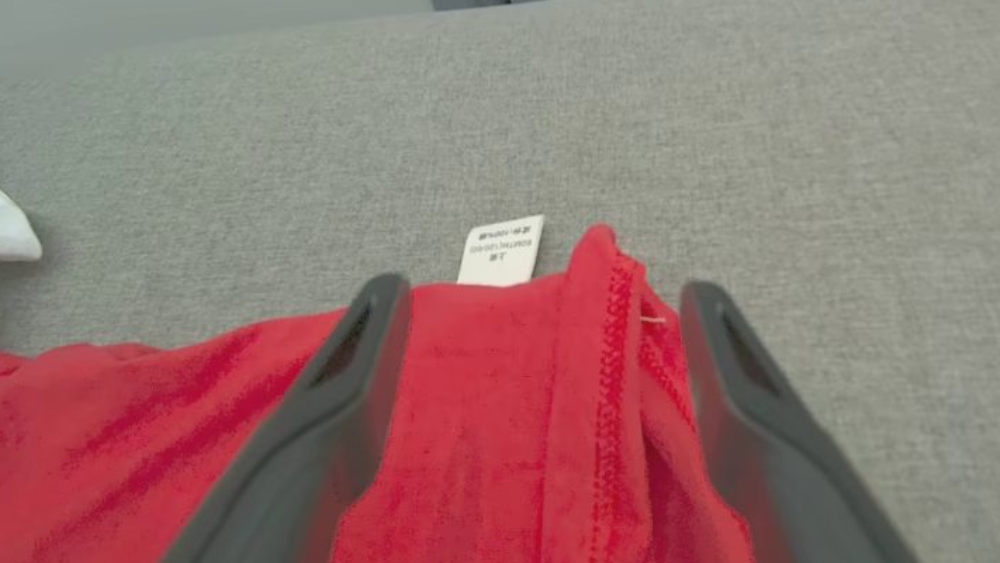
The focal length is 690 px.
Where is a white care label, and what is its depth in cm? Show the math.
Position in the image: (501, 244)
Edge pixels: (464, 250), (536, 250)
Size in the image = 536 − 464 = 72 px
Actual size ≈ 2.2 cm
Distance = focal length × actual size ÷ size in the image = 690 × 2.2 ÷ 72 = 21.1 cm
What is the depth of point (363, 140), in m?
0.25
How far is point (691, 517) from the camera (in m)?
0.16
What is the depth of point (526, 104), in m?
0.25
